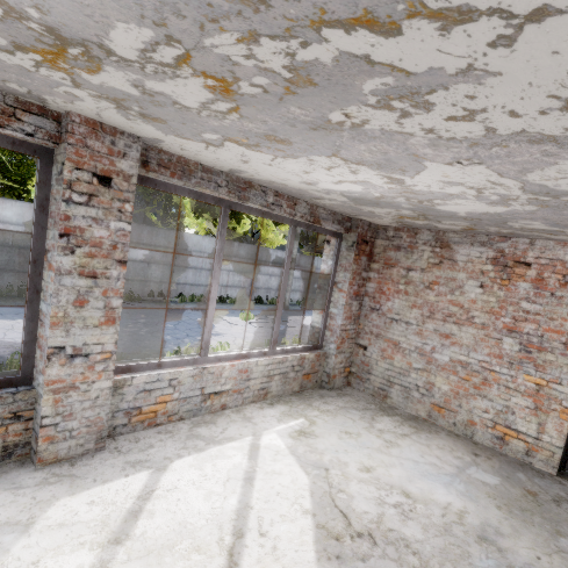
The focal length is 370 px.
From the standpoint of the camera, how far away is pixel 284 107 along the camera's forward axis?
2.27 m

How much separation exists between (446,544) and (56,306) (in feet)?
13.6

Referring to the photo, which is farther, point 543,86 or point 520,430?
point 520,430

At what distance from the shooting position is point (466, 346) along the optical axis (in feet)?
18.7

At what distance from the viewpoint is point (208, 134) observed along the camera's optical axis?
3182mm

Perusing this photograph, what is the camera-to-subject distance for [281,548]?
2.93 m

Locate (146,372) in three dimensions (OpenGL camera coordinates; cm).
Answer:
(-160, -105, -449)

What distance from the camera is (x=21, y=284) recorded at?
16237 millimetres

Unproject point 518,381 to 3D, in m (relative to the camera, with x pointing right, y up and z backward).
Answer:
(3.47, -1.44, -5.14)

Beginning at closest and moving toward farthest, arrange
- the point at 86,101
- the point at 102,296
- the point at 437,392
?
1. the point at 86,101
2. the point at 102,296
3. the point at 437,392

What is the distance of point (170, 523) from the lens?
308cm

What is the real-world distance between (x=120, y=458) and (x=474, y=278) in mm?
5380

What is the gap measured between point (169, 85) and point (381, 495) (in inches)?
162

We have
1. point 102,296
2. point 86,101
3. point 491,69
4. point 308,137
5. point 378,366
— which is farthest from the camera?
point 378,366

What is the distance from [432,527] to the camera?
11.1ft

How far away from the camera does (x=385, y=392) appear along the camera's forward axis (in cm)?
663

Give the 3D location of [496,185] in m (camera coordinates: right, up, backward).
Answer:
(1.74, 0.80, -2.93)

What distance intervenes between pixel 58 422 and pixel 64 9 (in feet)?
11.0

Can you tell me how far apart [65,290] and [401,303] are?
5071 millimetres

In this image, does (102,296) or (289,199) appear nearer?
(102,296)

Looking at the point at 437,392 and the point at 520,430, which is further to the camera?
the point at 437,392

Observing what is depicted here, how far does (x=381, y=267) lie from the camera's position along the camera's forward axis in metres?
6.86

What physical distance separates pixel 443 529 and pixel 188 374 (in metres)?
3.34
